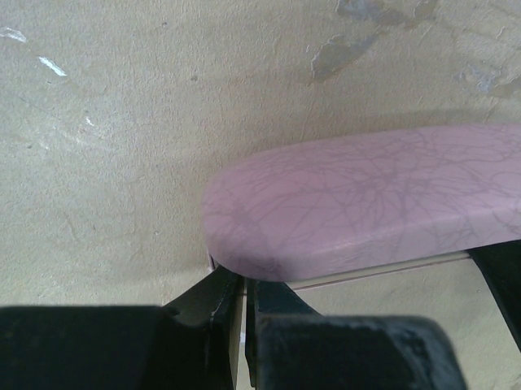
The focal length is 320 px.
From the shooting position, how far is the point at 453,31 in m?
0.149

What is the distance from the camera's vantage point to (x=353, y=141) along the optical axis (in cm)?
14.5

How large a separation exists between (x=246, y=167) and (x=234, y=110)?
2.6cm

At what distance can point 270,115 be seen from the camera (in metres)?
0.144

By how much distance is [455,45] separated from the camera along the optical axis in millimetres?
151

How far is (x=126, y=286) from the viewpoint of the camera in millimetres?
154

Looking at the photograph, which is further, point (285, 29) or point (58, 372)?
point (285, 29)

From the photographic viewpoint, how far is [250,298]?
0.293 feet

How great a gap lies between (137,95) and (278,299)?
0.100m

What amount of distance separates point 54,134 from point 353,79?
0.132 m

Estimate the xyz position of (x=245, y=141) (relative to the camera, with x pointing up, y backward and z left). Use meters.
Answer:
(0.026, -0.145, 0.009)

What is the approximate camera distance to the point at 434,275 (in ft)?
0.628

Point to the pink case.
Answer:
(365,203)

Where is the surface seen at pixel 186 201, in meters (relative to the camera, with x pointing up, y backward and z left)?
(-0.002, -0.147, 0.036)

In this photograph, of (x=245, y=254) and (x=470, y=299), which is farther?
(x=470, y=299)

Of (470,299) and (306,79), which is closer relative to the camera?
(306,79)

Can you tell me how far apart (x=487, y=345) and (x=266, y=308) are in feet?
0.738

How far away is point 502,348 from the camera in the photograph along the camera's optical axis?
8.84 inches
